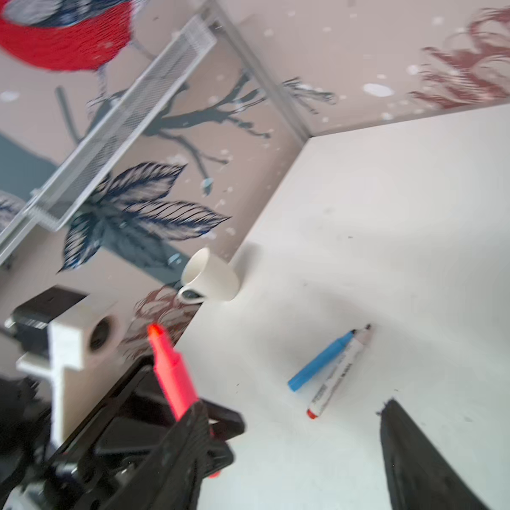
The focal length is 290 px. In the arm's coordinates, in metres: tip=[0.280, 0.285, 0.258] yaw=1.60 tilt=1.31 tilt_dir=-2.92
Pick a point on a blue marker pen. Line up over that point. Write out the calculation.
Blue marker pen: at (321, 362)
Going straight down, the gripper lands at: (470, 502)
Error right in the picture ≈ -0.127 m
Error up in the picture ≈ 0.144 m
Picture right, in the arm's axes = (cos(yaw), sin(yaw)) = (cos(1.60), sin(1.60)) = (-0.029, 1.000)
Picture up, in the arm's axes = (-sin(yaw), cos(yaw)) = (-1.000, -0.029)
Move = error right × picture right + error up × picture up = -0.127 × (-0.029, 1.000) + 0.144 × (-1.000, -0.029) = (-0.140, -0.131) m
Goal = tip + move = (0.280, 0.285) + (-0.140, -0.131) = (0.140, 0.154) m
Distance to move = √((-0.140)² + (-0.131)²) = 0.192 m
Lined up before the move (within 0.02 m)? 0.192 ≥ 0.02, so no
